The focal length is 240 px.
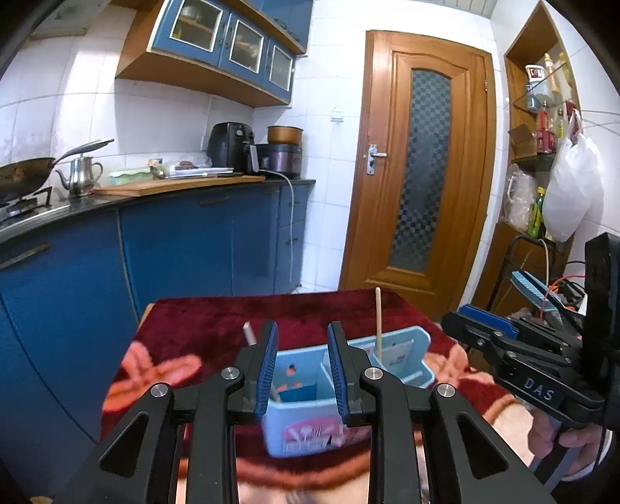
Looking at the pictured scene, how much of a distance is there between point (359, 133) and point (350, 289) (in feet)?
3.293

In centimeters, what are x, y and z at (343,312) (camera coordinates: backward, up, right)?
(-46.6, -9.3, 7.7)

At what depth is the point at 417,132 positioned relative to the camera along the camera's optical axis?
1.114 meters

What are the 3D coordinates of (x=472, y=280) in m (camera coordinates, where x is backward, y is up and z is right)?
(-1.269, -0.097, 1.076)

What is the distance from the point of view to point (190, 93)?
37.25 inches

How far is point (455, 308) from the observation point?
4.533 ft

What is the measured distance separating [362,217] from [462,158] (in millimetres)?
736

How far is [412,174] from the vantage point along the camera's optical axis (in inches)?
47.75

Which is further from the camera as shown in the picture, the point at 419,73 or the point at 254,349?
the point at 419,73

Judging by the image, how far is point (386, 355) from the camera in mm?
251

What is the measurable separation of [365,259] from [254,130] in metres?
1.218

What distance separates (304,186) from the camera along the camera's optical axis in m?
1.446

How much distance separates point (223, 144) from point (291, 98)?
2.341 feet

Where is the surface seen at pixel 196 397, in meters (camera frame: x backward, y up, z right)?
(-0.066, -0.045, -0.037)

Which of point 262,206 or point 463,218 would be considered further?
point 463,218

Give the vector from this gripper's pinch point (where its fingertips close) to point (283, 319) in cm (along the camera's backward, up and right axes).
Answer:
(-29.4, -6.2, -3.9)

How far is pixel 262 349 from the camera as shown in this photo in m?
0.093

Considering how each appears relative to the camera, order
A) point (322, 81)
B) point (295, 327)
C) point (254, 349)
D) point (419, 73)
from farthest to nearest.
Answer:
point (322, 81) → point (419, 73) → point (295, 327) → point (254, 349)

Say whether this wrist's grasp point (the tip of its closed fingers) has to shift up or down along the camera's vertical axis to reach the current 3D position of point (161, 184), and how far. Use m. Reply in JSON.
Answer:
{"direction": "up", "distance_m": 0.256}

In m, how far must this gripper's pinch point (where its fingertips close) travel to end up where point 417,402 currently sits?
0.077

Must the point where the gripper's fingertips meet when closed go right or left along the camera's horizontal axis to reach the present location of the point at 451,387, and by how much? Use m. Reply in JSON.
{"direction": "right", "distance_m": 0.051}

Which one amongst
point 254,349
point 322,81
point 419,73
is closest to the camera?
point 254,349

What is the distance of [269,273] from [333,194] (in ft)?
2.154

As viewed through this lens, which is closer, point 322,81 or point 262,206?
point 262,206

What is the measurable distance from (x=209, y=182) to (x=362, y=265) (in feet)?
3.541

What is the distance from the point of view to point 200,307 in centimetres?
42.0

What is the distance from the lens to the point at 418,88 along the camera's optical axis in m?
1.000
